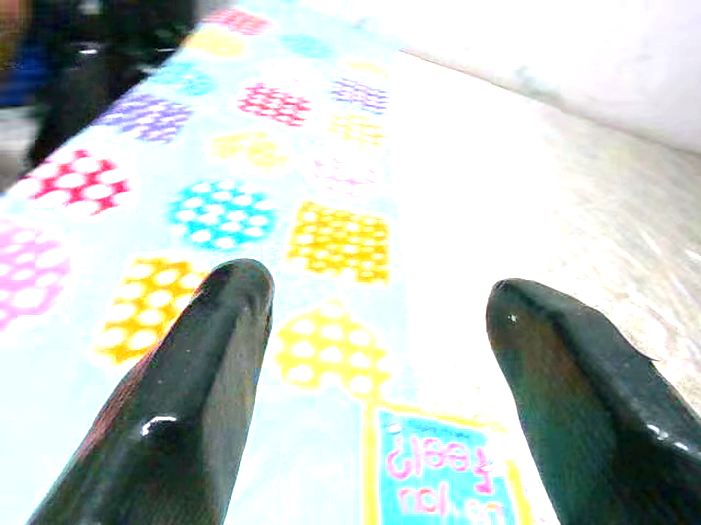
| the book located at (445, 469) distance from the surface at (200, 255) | 32 centimetres |
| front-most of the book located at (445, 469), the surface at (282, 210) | the book located at (445, 469) |
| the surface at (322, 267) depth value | 53 centimetres |
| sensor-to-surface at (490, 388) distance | 48 centimetres |
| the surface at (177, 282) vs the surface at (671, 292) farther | the surface at (671, 292) |
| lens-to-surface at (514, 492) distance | 40 centimetres |
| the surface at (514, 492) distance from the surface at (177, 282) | 37 centimetres |
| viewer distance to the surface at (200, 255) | 49 centimetres |
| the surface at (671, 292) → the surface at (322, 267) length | 61 centimetres |
